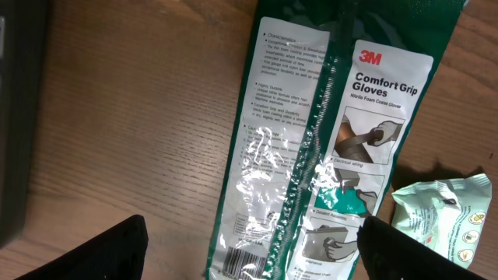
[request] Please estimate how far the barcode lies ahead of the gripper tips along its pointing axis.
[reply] Looks like 85 millimetres.
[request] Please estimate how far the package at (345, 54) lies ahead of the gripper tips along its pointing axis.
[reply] Looks like 115 millimetres.
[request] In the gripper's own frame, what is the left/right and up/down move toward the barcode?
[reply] The offset is 6 millimetres to the left and 130 millimetres down.
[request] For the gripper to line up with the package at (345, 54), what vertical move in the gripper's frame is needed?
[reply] The package at (345, 54) is 48 millimetres up.
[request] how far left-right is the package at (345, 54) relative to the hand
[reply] Around 67 millimetres to the right.
